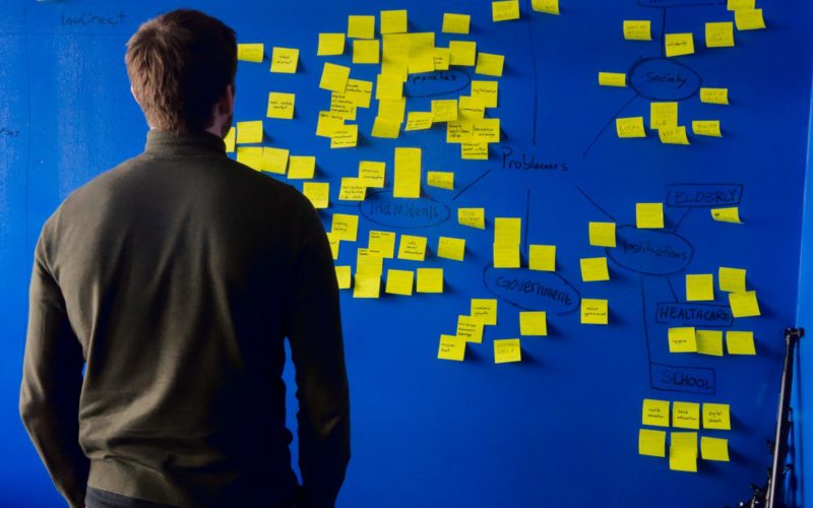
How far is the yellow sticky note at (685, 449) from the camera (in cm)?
212.3
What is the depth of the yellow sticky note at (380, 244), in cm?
226.6
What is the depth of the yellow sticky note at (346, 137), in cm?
226.2
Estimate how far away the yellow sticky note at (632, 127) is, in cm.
210.9
